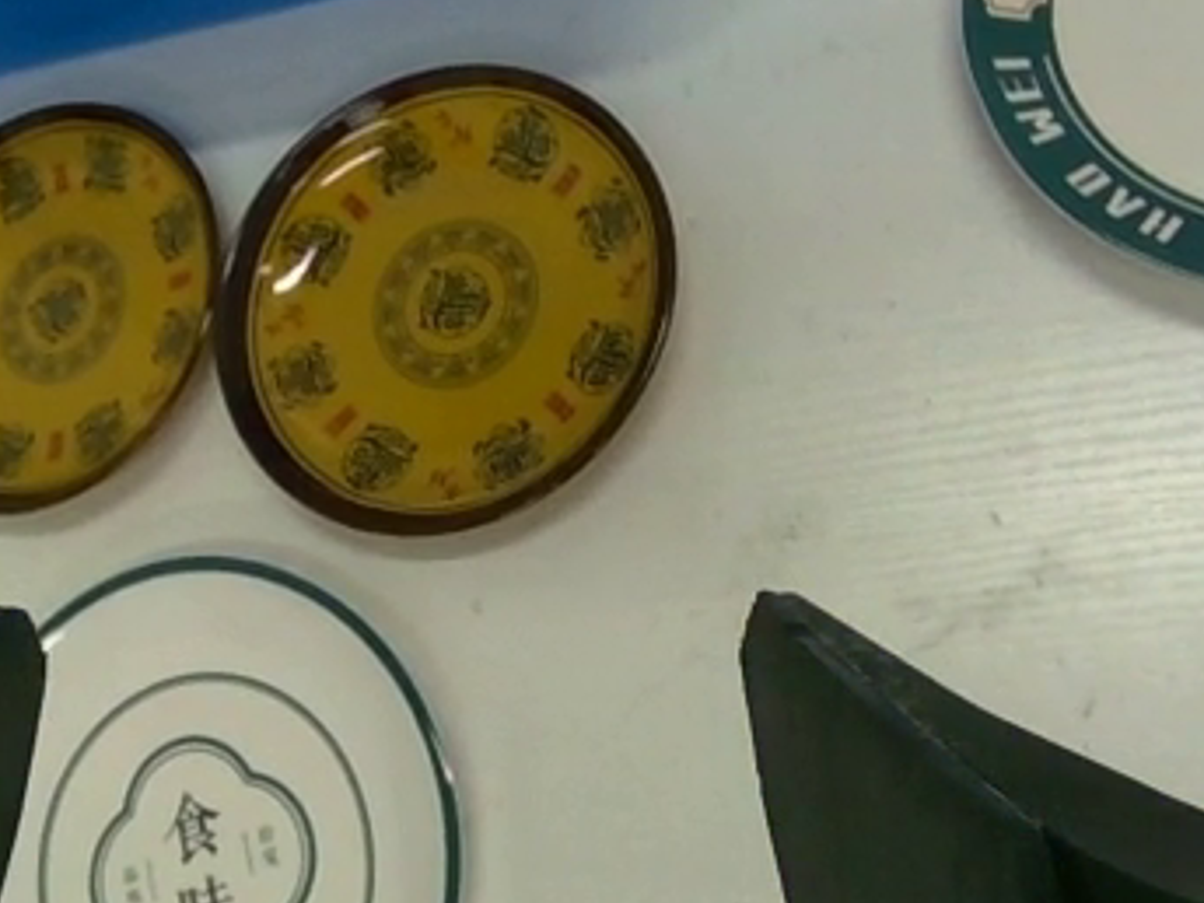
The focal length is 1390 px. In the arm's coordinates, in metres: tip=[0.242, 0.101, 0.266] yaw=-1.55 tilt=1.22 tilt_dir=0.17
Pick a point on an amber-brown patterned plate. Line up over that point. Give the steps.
Amber-brown patterned plate: at (456, 264)
Going straight down, the gripper lands at: (781, 789)
Offset right in the picture ≈ -0.084 m
Offset up in the picture ≈ 0.163 m
Picture right, in the arm's axes = (cos(yaw), sin(yaw)) = (cos(-1.55), sin(-1.55)) = (0.021, -1.000)
Picture up, in the arm's axes = (-sin(yaw), cos(yaw)) = (1.000, 0.021)
Move = offset right · picture right + offset up · picture up = -0.084 · (0.021, -1.000) + 0.163 · (1.000, 0.021) = (0.161, 0.087) m
New position = tip + move = (0.242, 0.101) + (0.161, 0.087) = (0.403, 0.188) m
Length of the move = √(0.161² + 0.087²) = 0.183 m
Lined up before the move (within 0.02 m)? 0.183 ≥ 0.02, so no
